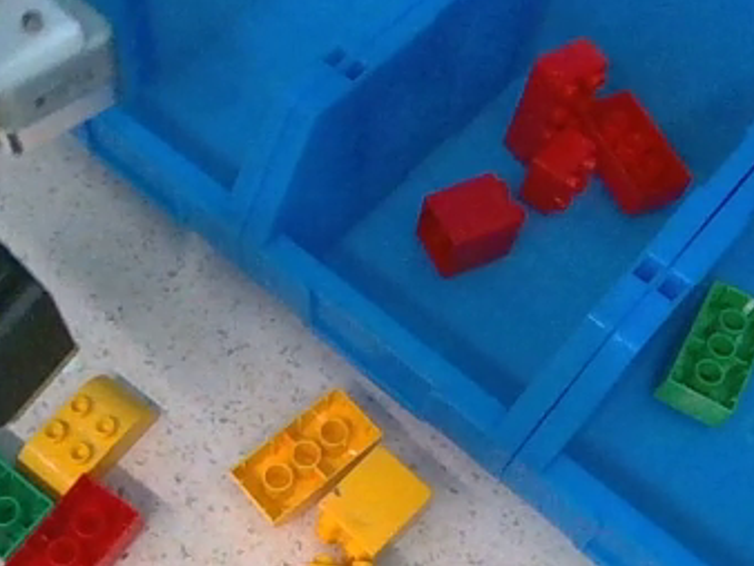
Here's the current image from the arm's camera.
Q: Two claims: the green lego near 708,377 is to the left of the studded yellow lego near 302,462, or the green lego near 708,377 is to the right of the studded yellow lego near 302,462, from the camera's view. Which direction appears in the true claim: left or right?
A: Right
Q: To tow the green lego near 708,377 toward the nearer side edge of the picture, do you pull it left?
A: No
